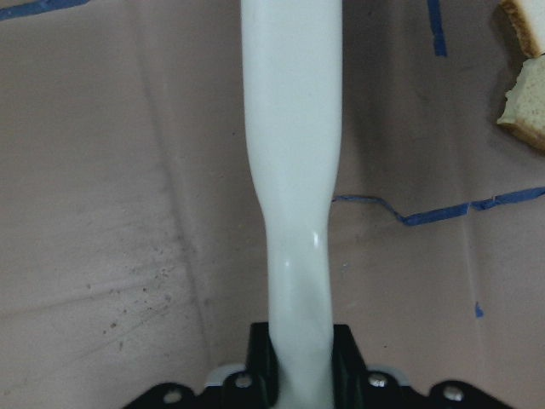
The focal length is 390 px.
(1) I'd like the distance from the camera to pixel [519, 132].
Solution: 34 centimeters, roughly.
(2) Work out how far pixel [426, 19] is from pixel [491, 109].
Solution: About 10 centimeters, straight-line.
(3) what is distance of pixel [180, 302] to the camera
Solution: I'd estimate 35 centimeters.
